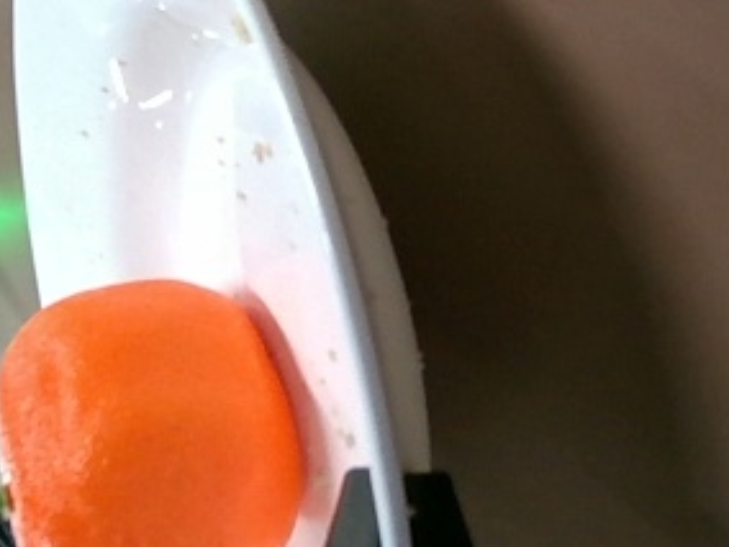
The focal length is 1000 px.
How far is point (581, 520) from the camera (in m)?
0.17
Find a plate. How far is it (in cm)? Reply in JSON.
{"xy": [191, 155], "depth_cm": 24.5}
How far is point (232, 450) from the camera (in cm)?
21.1
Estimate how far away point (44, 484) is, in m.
0.20
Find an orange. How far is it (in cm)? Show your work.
Pixel: (150, 448)
Edges: (9, 476), (294, 419)
Apparent size = sqrt((294 - 9)^2 + (476 - 419)^2) = 291 px
Real size: about 5.9 cm
Depth = focal length * real size / apparent size = 1000 * 5.9 / 291 = 20.3 cm
